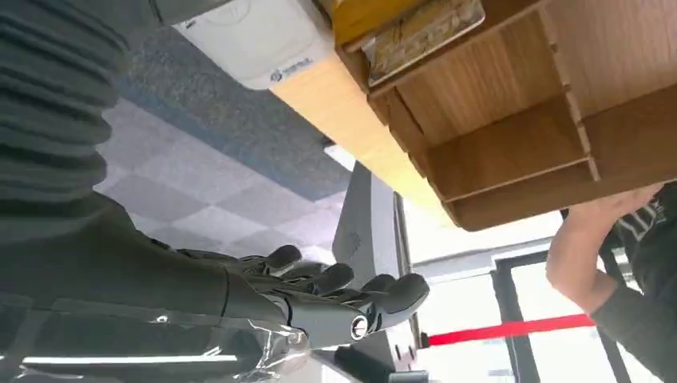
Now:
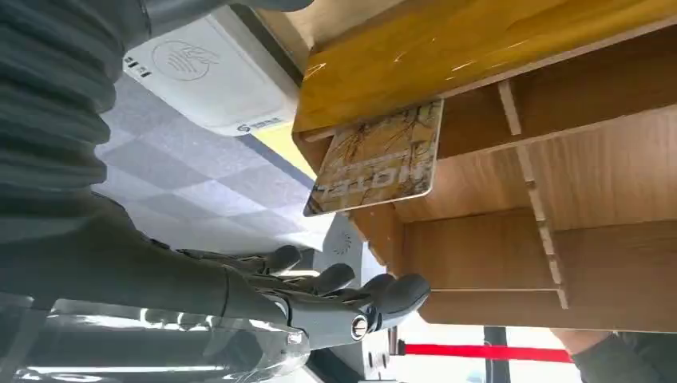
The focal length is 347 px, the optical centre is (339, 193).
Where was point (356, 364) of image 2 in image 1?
[385, 359]
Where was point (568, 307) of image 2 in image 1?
[601, 178]
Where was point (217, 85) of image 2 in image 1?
[255, 26]
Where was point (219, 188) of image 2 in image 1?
[218, 214]
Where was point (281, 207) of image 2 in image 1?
[283, 224]
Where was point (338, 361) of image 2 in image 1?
[366, 358]
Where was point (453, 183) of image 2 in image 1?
[474, 92]
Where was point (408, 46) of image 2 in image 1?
out of view
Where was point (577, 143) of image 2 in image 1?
[581, 23]
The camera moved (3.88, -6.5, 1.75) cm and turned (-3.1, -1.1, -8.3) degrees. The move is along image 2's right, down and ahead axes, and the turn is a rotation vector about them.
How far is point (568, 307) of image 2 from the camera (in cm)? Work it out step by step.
Same point in image 1: (601, 178)
Lens distortion: small
Without the rotation = (601, 178) rotated by (3.1, 1.1, 8.3) degrees = (613, 198)
Disparity in y = 198 - 307 = -109 px
Pixels from centre = 198 - 193 = 5 px
Depth = (focal length * move down - pixels from centre * move ahead) / disparity = (347 * (-6.5) - 5 * 1.75) / (-109) = (-2255.5 - 8.75) / (-109) = -2264.25 / (-109) = 20.8 cm
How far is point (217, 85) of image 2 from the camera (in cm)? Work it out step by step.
Same point in image 1: (255, 26)
Lens distortion: small
Without the rotation = (255, 26) rotated by (3.1, 1.1, 8.3) degrees = (287, -7)
Disparity in y = -7 - 85 = -92 px
Pixels from centre = -7 - 193 = -200 px
Depth = (focal length * move down - pixels from centre * move ahead) / disparity = (347 * (-6.5) - (-200) * 1.75) / (-92) = (-2255.5 - (-350)) / (-92) = -1905.5 / (-92) = 20.7 cm
